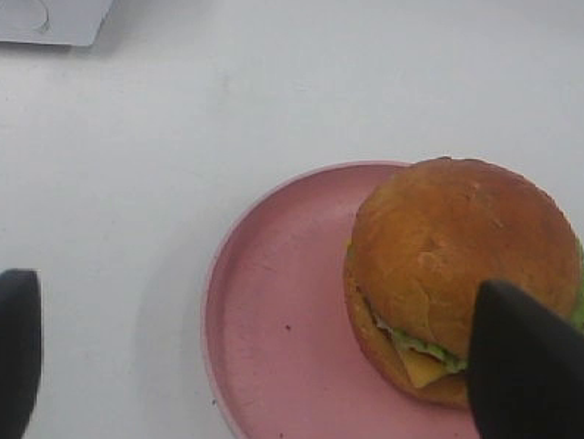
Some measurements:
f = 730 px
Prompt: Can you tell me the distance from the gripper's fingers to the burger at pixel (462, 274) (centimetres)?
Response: 20.0 cm

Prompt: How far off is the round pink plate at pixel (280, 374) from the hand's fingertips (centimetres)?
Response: 25.8 cm

